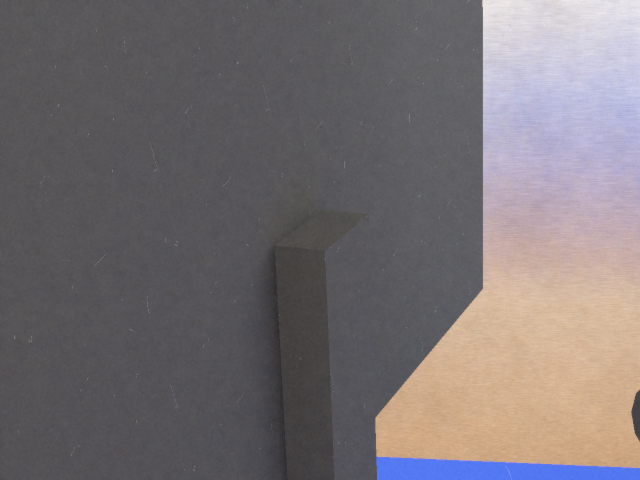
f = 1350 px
**Question:** For the point at column 64, row 178 and the point at column 261, row 164, which is farther from the camera? Reply in plain English.
**Answer:** Of the point at column 64, row 178 and the point at column 261, row 164, the more remote from the camera is the point at column 261, row 164.

**Question:** Is the point at column 400, row 6 further back in the scene than the point at column 538, row 279? True or false?
**Answer:** false

**Question:** Is the point at column 234, row 463 in excess of 100 cm from the lens? True or false?
**Answer:** false

